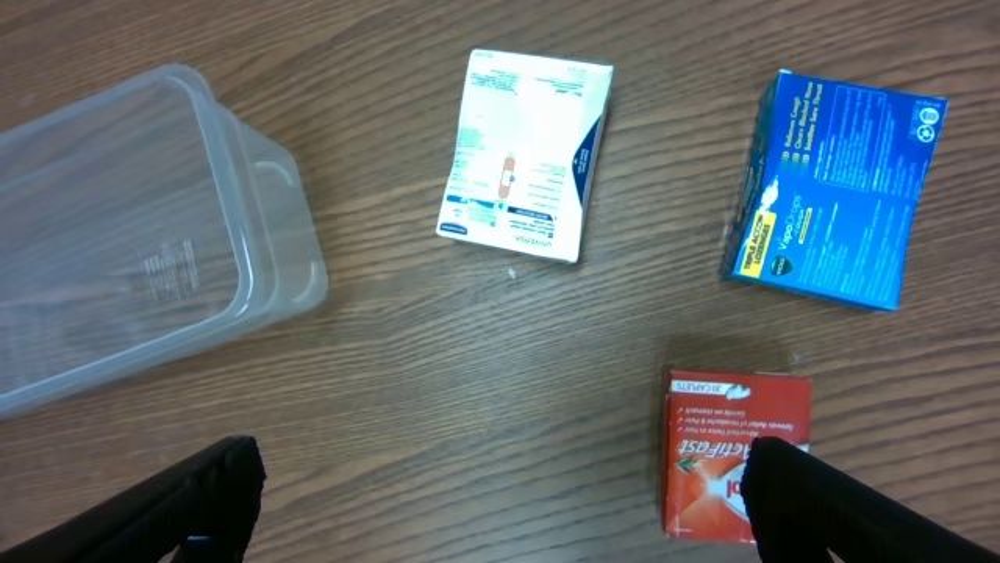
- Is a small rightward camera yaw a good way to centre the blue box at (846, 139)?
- yes
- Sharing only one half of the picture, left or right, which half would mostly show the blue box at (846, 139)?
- right
